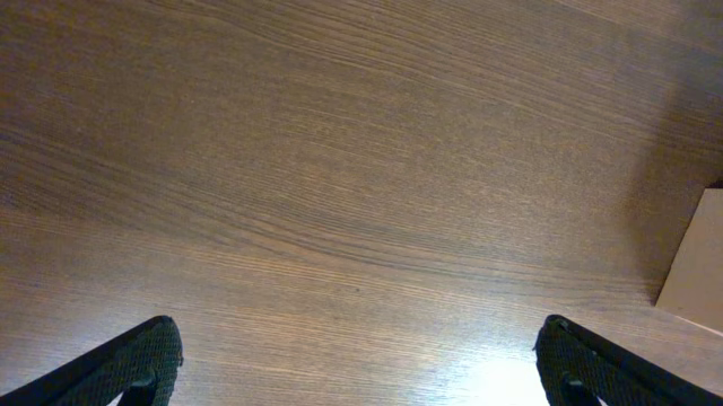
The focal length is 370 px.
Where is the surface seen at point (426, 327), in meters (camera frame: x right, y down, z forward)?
(0.058, 0.114, 0.336)

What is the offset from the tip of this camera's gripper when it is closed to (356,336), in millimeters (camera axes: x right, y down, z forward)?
(-5, 84, 230)

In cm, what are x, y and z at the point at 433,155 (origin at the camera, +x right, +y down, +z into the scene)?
(6.2, -4.3, 32.4)

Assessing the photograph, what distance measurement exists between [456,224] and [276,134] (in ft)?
0.58

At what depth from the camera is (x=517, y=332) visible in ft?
1.16

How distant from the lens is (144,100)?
0.28m

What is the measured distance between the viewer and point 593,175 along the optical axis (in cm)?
35.3

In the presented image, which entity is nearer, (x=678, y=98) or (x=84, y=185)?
(x=84, y=185)

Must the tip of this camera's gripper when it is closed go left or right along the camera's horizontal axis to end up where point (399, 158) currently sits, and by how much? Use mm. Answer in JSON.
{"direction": "right", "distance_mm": 32}

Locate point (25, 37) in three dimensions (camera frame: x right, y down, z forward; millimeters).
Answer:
(-246, -121, 265)

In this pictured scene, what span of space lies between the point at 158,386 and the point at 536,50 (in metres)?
0.37

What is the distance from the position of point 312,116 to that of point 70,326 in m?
0.25

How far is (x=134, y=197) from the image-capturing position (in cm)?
28.6

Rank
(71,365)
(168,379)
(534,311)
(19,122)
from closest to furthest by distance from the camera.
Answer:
1. (71,365)
2. (168,379)
3. (19,122)
4. (534,311)

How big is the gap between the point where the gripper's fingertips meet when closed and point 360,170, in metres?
0.23

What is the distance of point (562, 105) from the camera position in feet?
1.12

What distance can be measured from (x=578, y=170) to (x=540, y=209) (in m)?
0.05

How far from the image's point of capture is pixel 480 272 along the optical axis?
0.34m

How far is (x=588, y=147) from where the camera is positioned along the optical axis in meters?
0.35

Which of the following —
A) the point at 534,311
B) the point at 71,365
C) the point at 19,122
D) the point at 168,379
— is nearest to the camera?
the point at 71,365

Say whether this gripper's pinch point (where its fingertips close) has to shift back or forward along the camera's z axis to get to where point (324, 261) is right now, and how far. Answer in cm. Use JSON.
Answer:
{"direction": "forward", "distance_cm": 22.0}

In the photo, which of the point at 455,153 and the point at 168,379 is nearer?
the point at 168,379

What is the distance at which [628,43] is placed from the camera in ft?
1.15

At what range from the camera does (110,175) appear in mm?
282

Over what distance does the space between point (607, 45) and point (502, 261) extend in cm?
22.9

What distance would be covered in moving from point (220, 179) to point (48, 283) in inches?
6.02

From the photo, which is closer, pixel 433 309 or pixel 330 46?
pixel 330 46
